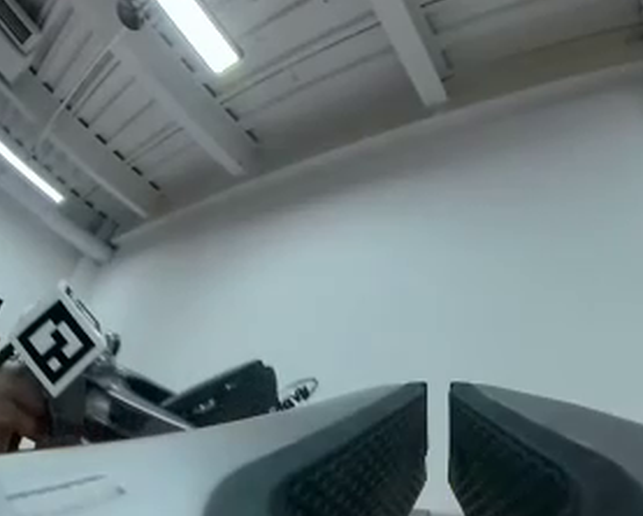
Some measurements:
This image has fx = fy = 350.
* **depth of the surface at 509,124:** 154.8 cm
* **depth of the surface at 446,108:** 175.2 cm
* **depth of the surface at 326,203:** 217.2 cm
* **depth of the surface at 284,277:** 208.3 cm
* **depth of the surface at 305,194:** 236.7 cm
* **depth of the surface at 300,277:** 198.8 cm
